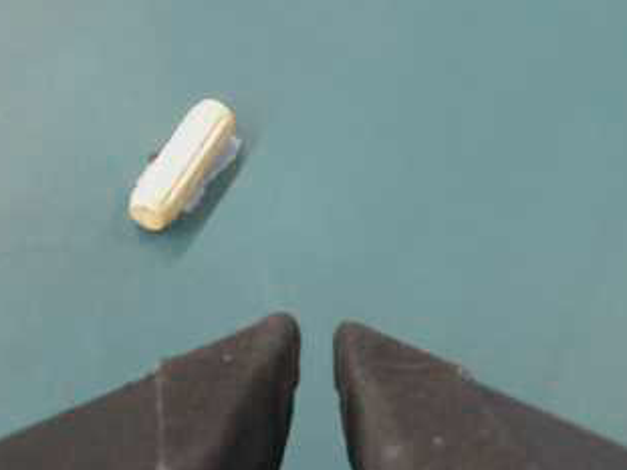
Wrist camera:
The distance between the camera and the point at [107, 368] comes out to 0.190 m.
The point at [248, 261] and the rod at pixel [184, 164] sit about 0.018 m from each other.
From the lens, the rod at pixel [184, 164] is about 0.202 m away.
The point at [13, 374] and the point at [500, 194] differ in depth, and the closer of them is the point at [13, 374].
